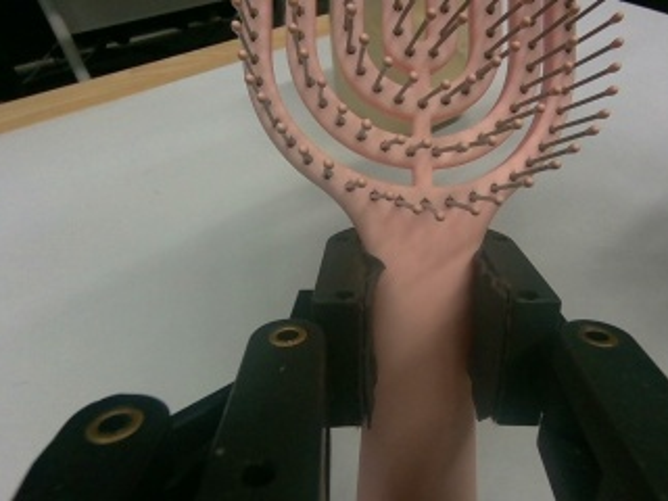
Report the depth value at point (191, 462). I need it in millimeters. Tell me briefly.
The camera sees point (191, 462) at a depth of 64 mm.

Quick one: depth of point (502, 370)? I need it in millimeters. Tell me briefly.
Relative to the camera, point (502, 370) sits at a depth of 76 mm.

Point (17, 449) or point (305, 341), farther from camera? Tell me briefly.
Of point (17, 449) and point (305, 341), the camera is farther from point (17, 449).

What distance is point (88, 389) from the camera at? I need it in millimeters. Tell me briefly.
Point (88, 389) appears at a camera distance of 198 mm.

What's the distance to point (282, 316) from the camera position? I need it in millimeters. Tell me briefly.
Point (282, 316) is at a depth of 216 mm.

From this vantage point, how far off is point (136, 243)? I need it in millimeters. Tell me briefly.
Measured from the camera, point (136, 243) is 257 mm away.

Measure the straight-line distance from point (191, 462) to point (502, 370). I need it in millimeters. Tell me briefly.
The real-world distance between point (191, 462) and point (502, 370) is approximately 51 mm.

